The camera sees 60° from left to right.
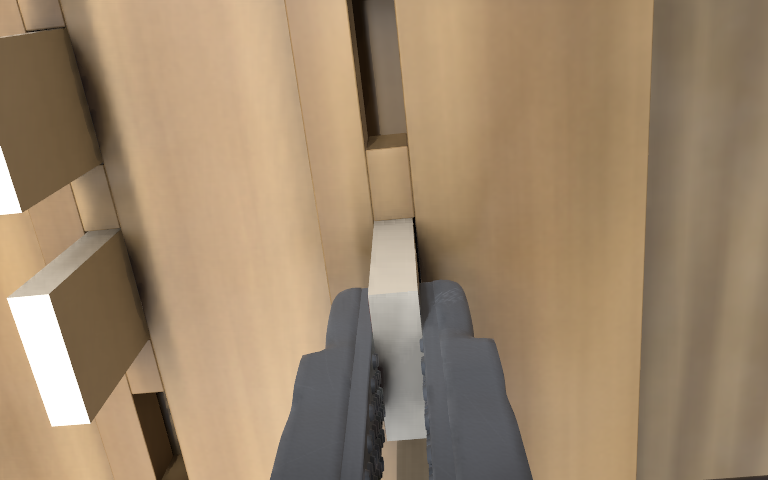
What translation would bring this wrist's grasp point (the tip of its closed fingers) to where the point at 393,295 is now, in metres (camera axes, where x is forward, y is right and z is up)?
(-0.029, -0.002, 0.008)

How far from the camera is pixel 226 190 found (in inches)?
7.36

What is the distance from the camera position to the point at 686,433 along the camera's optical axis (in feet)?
0.849

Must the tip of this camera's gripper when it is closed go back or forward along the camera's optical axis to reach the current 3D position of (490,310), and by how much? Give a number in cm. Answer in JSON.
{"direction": "forward", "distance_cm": 2.0}

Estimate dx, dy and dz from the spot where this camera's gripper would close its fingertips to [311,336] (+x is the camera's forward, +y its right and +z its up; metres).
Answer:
(0.041, -0.026, -0.010)

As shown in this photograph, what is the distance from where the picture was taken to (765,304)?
0.238m

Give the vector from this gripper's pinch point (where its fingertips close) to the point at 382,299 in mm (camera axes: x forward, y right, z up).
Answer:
(-29, -5, 8)

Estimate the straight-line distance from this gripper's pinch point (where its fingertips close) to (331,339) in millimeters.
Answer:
29

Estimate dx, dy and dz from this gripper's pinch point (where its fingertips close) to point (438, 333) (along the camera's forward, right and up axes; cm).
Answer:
(-2.8, 0.7, 0.1)

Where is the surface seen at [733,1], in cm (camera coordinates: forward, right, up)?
(20.1, 10.6, 7.2)

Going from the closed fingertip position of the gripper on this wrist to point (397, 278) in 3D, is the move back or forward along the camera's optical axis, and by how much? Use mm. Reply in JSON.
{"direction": "back", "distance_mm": 23}

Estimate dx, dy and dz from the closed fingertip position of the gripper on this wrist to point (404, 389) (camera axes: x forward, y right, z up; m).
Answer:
(-0.021, 0.000, -0.012)

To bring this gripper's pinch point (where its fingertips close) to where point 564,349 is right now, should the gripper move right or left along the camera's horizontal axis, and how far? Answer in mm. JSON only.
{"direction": "right", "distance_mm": 46}

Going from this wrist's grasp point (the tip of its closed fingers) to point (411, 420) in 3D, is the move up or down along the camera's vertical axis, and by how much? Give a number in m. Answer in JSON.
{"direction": "down", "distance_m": 0.020}

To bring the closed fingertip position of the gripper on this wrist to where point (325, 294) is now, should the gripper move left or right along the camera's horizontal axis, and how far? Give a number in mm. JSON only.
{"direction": "left", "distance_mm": 22}

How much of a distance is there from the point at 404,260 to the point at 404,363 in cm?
2.3

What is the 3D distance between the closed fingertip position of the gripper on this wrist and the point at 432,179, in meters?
0.037

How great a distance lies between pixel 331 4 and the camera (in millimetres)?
154
